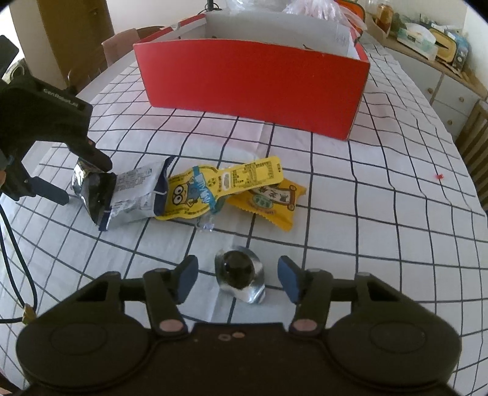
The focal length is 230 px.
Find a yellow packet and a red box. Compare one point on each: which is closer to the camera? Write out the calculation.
Yellow packet: pixel (195, 191), depth ≈ 18.3 cm
Red box: pixel (280, 83), depth ≈ 20.4 cm
Depths: 18.3 < 20.4
Answer: yellow packet
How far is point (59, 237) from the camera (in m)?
0.186
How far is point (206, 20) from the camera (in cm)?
31.5
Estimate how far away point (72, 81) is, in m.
0.503
